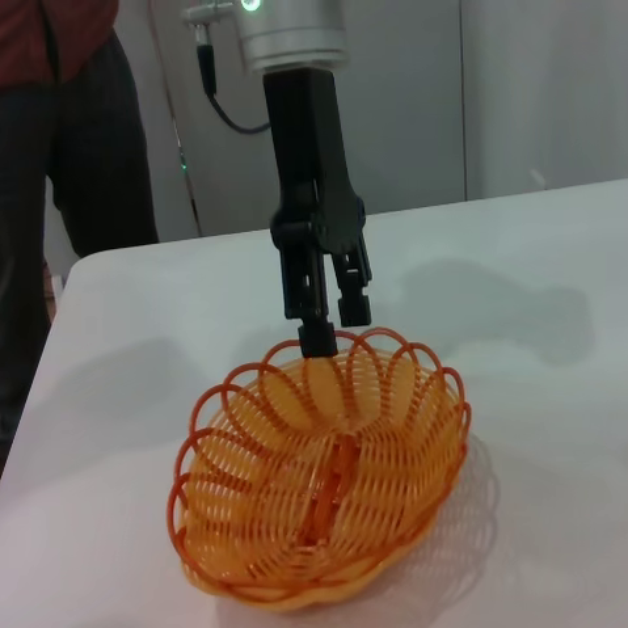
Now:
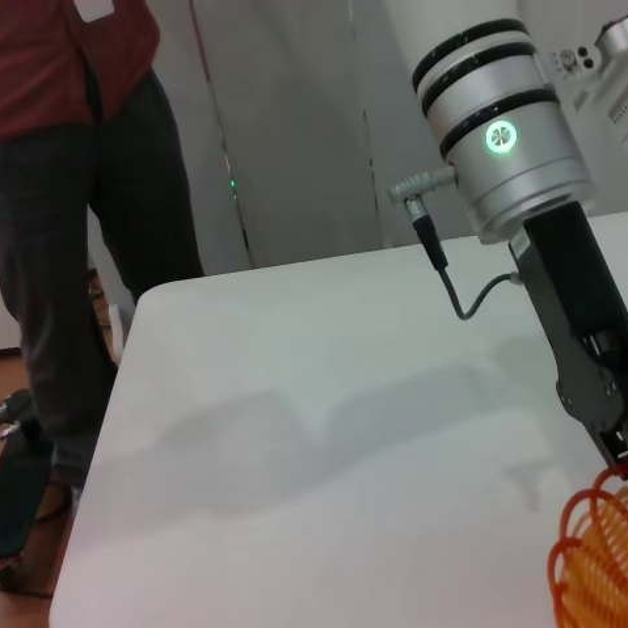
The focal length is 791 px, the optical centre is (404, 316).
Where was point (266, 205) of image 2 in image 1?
[216, 174]
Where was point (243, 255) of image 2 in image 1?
[192, 225]
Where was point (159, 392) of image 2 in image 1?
[91, 358]
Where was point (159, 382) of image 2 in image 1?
[92, 347]
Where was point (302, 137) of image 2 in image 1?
[252, 105]
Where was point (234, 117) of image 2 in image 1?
[181, 82]
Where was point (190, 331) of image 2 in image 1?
[127, 296]
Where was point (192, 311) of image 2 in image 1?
[129, 276]
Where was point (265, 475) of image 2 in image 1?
hidden
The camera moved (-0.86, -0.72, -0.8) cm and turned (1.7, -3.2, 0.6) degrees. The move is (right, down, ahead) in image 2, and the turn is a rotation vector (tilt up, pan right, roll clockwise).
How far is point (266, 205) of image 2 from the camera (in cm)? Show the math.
Match in image 1: (216, 174)
Lens distortion: small
With the camera's turn undone = (216, 174) rotated by (-1.7, 3.2, -0.6) degrees = (262, 201)
Disparity in x = 262 − 266 = -4 px, too small to triangulate
Estimated depth ≈ 198.8 cm
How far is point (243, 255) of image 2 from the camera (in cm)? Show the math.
Match in image 1: (192, 225)
Lens distortion: small
With the camera's turn undone = (192, 225) rotated by (-1.7, 3.2, -0.6) degrees = (238, 252)
Disparity in x = 238 − 243 = -5 px, too small to triangulate
Estimated depth ≈ 204.6 cm
